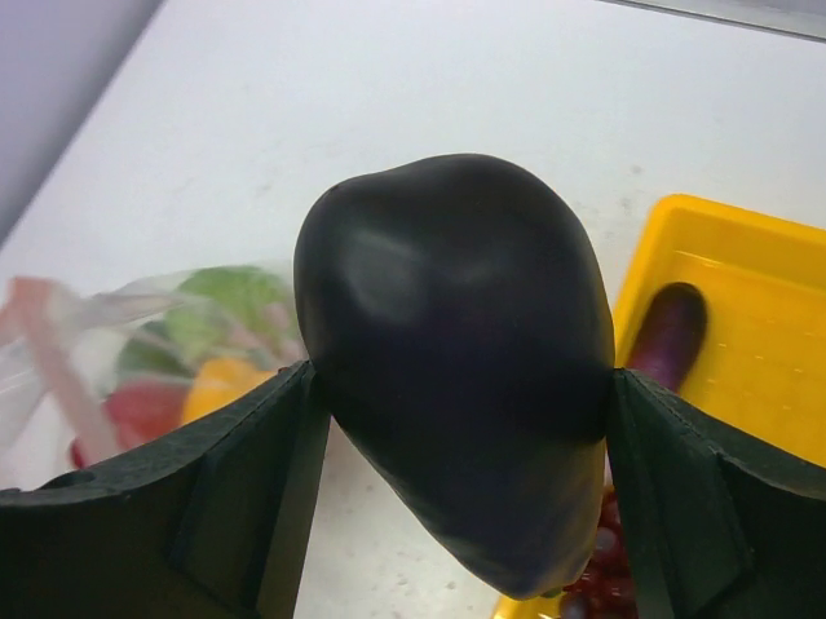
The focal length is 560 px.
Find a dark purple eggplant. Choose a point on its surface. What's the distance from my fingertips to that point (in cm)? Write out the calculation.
Where the fingertips would meet: pixel (467, 377), depth ≈ 14.9 cm
Dark purple eggplant: pixel (454, 308), depth ≈ 11.3 cm
Forward = object depth - fingertip depth = 11.3 - 14.9 = -3.6 cm
Right of the fingertips ≈ -0.2 cm
Down from the fingertips ≈ -1.8 cm
Straight-line distance = √(forward² + right² + down²) = √((-3.6)² + (-0.2)² + (-1.8)²) = 4.0 cm
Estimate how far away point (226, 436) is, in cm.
9.2
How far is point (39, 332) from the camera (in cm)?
21.1
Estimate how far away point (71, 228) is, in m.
0.601
